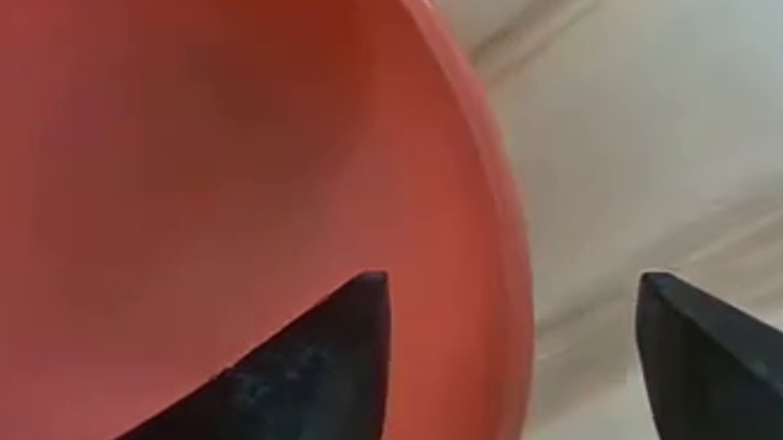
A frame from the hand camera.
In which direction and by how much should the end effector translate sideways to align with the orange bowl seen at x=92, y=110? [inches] That's 3.4 in left.
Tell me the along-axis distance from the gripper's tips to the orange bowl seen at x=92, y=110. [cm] Roughly 6.0 cm ahead of the tips.
